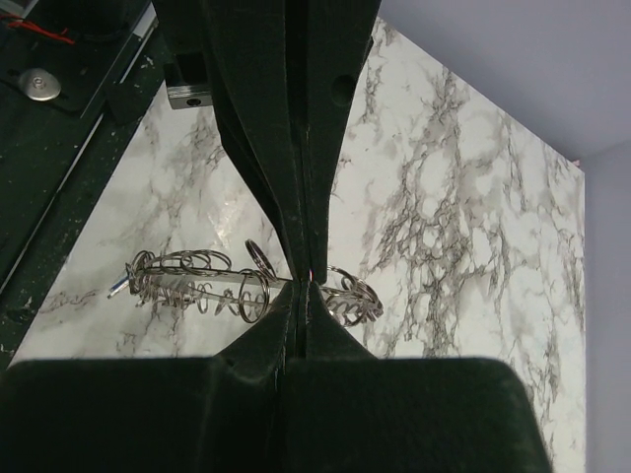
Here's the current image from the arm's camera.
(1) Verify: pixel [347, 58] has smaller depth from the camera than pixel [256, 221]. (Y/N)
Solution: Y
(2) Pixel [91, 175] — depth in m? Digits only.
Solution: 0.339
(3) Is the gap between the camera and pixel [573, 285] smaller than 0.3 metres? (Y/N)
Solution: N
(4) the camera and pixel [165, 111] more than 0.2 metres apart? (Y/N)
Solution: Y
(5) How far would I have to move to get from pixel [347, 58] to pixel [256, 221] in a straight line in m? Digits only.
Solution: 0.298
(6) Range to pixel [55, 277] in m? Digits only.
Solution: 0.310
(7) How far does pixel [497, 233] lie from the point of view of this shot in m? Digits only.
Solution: 0.573
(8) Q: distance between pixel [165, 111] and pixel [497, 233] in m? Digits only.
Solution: 0.475
